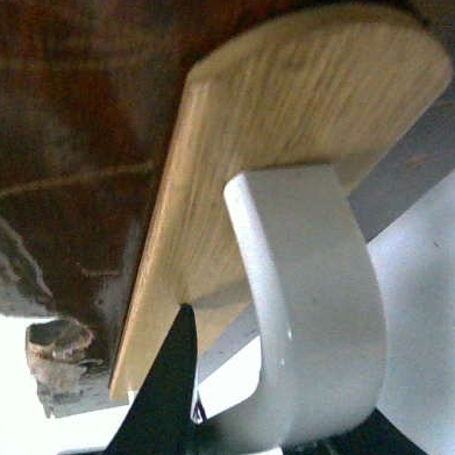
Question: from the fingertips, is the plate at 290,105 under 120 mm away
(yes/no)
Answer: yes

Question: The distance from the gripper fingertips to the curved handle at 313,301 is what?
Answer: 4.9 cm

